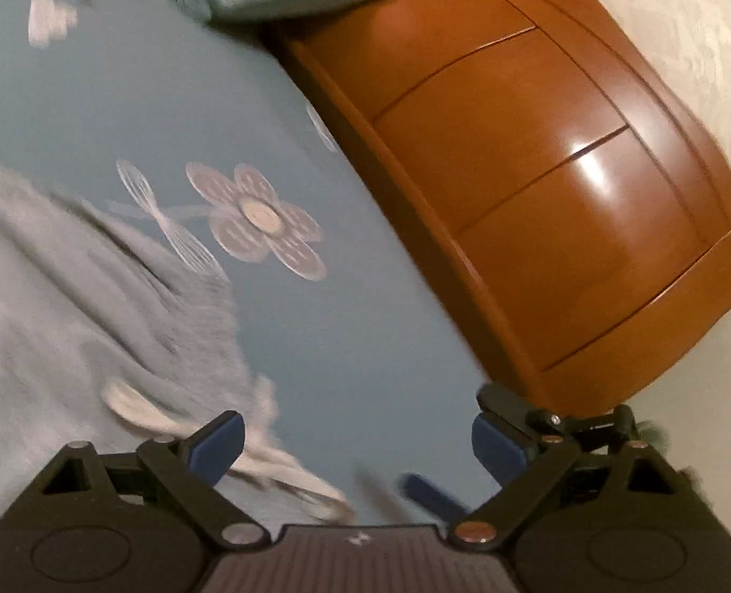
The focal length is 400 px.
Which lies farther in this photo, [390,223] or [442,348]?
[390,223]

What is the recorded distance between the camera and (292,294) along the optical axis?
13.39 inches

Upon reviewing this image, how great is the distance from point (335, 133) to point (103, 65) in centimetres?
43.4

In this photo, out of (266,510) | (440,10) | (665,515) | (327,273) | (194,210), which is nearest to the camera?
(665,515)

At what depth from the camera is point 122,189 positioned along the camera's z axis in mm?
244

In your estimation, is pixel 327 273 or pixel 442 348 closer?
pixel 327 273

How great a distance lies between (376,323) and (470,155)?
0.336 meters

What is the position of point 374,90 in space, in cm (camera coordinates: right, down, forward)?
(1.7, -36.6, 63.3)

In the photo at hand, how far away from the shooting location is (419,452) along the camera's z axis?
13.77 inches

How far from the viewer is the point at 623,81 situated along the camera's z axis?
20.29 inches

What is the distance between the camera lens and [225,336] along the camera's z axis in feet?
0.724

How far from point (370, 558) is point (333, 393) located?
0.259 metres

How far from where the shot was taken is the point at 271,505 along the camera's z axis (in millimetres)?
187

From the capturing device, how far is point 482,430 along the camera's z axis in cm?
12.4

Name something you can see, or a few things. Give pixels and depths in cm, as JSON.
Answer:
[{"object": "blue bedsheet", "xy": [342, 337], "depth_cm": 36.0}, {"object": "glossy wooden headboard", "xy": [550, 178], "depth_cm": 54.4}, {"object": "pale grey-green garment", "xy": [44, 337], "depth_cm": 14.4}, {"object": "white drawstring", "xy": [279, 467], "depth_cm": 20.1}]

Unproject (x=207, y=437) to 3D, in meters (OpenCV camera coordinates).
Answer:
(-0.047, 0.041, 0.105)

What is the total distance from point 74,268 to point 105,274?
1.9 cm

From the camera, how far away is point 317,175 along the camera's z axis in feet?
1.722
